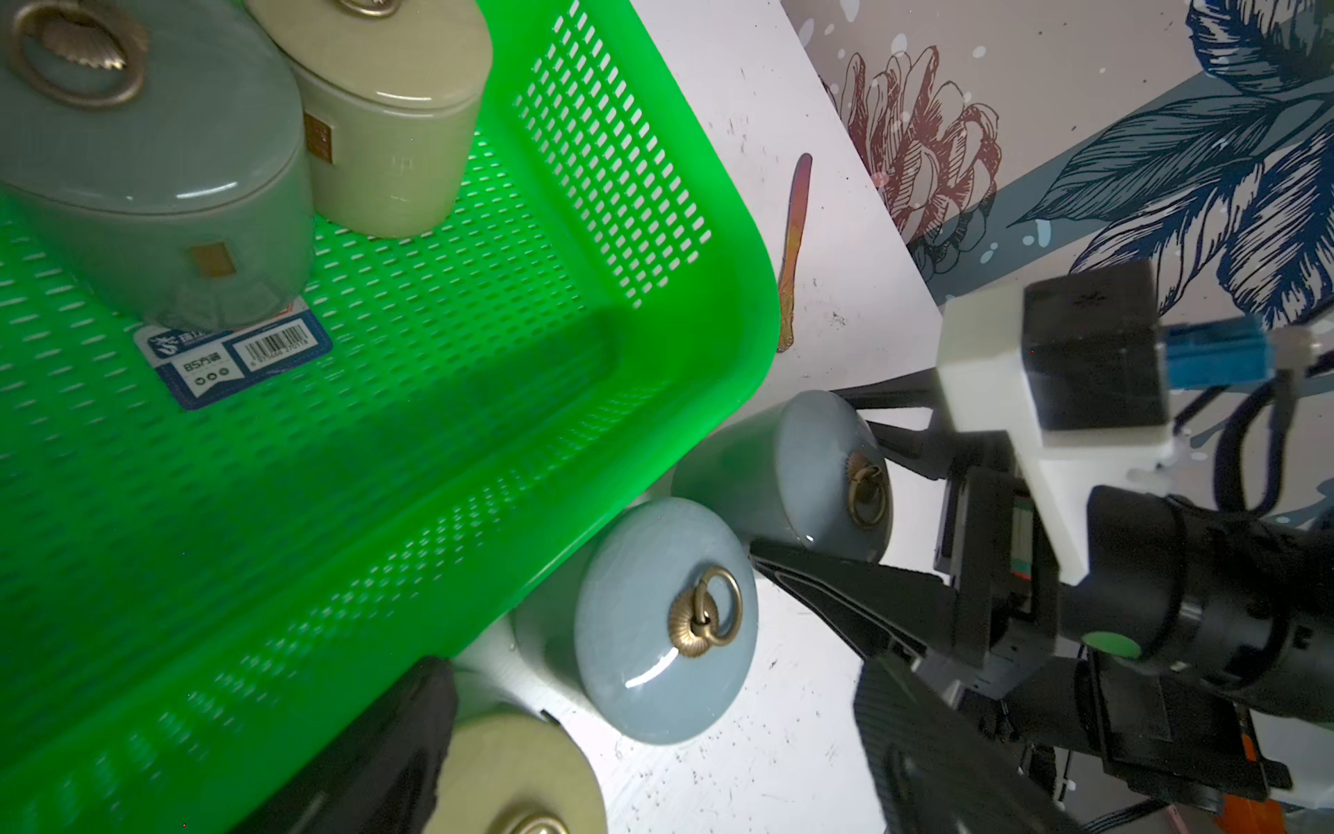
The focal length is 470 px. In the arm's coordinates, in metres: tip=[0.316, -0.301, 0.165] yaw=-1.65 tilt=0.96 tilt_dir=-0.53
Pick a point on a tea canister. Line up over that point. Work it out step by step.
Tea canister: at (155, 172)
Where the gripper would land: (485, 629)
Error right in the picture ≈ -0.119 m
Error up in the picture ≈ 0.112 m
Picture right, in the arm's axes = (cos(yaw), sin(yaw)) = (cos(-1.65), sin(-1.65)) = (-0.079, -0.997)
Picture up, in the arm's axes = (-sin(yaw), cos(yaw)) = (0.997, -0.079)
Move = error right · picture right + error up · picture up = -0.119 · (-0.079, -0.997) + 0.112 · (0.997, -0.079) = (0.121, 0.110) m
Target = tip + move = (0.316, -0.301) + (0.121, 0.110) = (0.437, -0.191) m
Length of the move = √(0.121² + 0.110²) = 0.164 m
Lined up before the move (within 0.02 m)? 0.164 ≥ 0.02, so no
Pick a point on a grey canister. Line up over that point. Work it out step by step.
Grey canister: at (789, 473)
Where the gripper would land: (485, 629)
Error right in the picture ≈ 0.092 m
Error up in the picture ≈ 0.058 m
Picture right, in the arm's axes = (cos(yaw), sin(yaw)) = (cos(-1.65), sin(-1.65)) = (-0.079, -0.997)
Picture up, in the arm's axes = (-sin(yaw), cos(yaw)) = (0.997, -0.079)
Move = error right · picture right + error up · picture up = 0.092 · (-0.079, -0.997) + 0.058 · (0.997, -0.079) = (0.051, -0.096) m
Target = tip + move = (0.316, -0.301) + (0.051, -0.096) = (0.367, -0.397) m
Length of the move = √(0.051² + (-0.096)²) = 0.109 m
Lined up before the move (within 0.02 m)? 0.109 ≥ 0.02, so no
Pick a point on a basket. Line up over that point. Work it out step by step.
Basket: at (294, 536)
Where the gripper would land: (485, 629)
Error right in the picture ≈ -0.079 m
Error up in the picture ≈ 0.035 m
Picture right, in the arm's axes = (cos(yaw), sin(yaw)) = (cos(-1.65), sin(-1.65)) = (-0.079, -0.997)
Picture up, in the arm's axes = (-sin(yaw), cos(yaw)) = (0.997, -0.079)
Move = error right · picture right + error up · picture up = -0.079 · (-0.079, -0.997) + 0.035 · (0.997, -0.079) = (0.041, 0.076) m
Target = tip + move = (0.316, -0.301) + (0.041, 0.076) = (0.357, -0.225) m
Length of the move = √(0.041² + 0.076²) = 0.086 m
Lined up before the move (within 0.02 m)? 0.086 ≥ 0.02, so no
